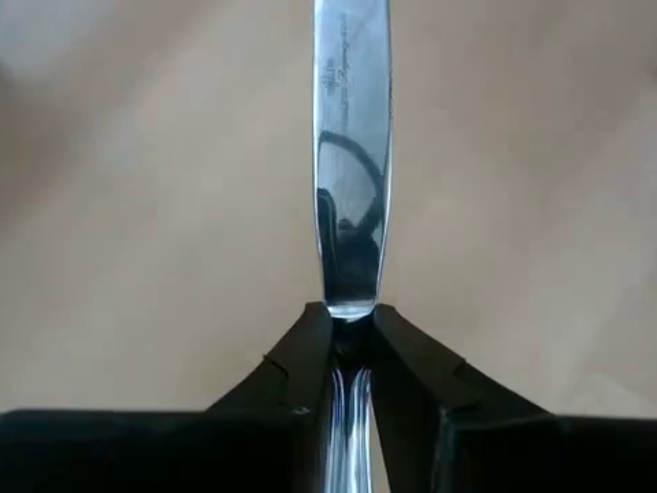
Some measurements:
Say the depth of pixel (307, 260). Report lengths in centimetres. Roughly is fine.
About 20 cm from the camera.

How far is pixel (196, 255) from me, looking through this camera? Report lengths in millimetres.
Close to 194 mm.

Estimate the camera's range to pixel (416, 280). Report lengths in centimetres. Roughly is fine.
It's roughly 20 cm from the lens.

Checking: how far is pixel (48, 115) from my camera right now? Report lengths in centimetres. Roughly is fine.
20 cm.

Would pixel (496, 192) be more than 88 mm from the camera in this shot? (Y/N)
Y

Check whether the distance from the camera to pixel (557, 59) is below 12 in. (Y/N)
Y

